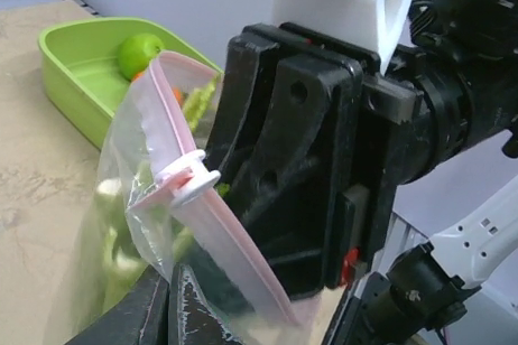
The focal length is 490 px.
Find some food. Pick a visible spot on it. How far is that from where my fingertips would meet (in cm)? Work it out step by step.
Where the fingertips would meet: pixel (171, 272), depth ≈ 14.8 cm
Food: pixel (141, 47), depth ≈ 76.1 cm
Forward = object depth - fingertip depth = 76.1 - 14.8 = 61.3 cm
Right of the fingertips ≈ -7.8 cm
Down from the fingertips ≈ -25.2 cm
Straight-line distance = √(forward² + right² + down²) = √(61.3² + (-7.8)² + (-25.2)²) = 66.7 cm
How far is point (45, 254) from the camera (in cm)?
50.4
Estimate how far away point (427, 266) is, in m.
0.543
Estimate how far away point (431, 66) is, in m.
0.199
